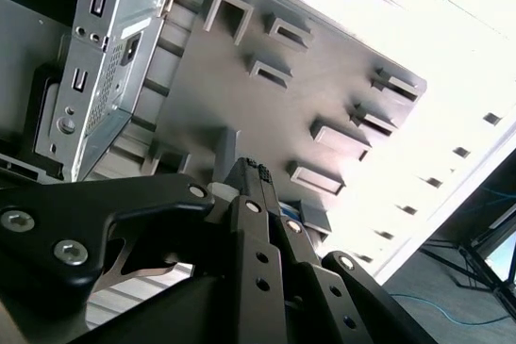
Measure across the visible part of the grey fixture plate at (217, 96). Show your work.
Actual size ≈ 20.1 cm
Opposite edges: (183, 56), (366, 158)
Size in the image = sqrt((366 - 183)^2 + (158 - 56)^2) = 210 px
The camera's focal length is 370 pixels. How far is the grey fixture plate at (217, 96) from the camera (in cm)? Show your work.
Distance from the camera = focal length * actual size / size in the image = 370 * 20.1 / 210 = 35.4 cm
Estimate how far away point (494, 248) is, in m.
1.27
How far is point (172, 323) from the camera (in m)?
0.07
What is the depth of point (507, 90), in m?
0.35
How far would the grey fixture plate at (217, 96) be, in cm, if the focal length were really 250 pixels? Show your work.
Distance from the camera = focal length * actual size / size in the image = 250 * 20.1 / 210 = 23.9 cm
